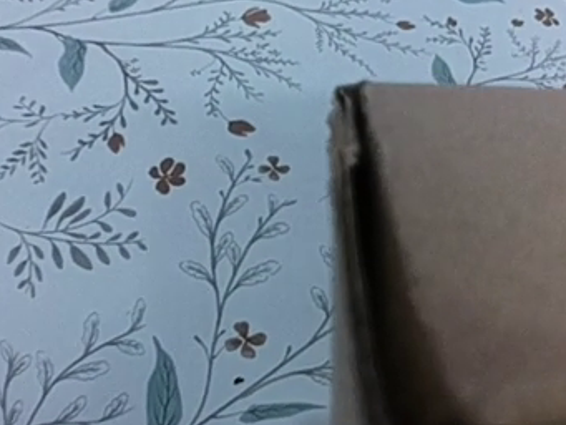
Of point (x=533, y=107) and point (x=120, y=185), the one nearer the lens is point (x=533, y=107).
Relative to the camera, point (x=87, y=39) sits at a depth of 0.28 m.
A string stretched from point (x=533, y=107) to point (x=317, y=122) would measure 0.19 m.
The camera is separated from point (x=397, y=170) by 0.06 m.
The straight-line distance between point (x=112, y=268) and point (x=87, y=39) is 0.13 m.
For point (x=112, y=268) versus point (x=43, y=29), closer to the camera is point (x=112, y=268).
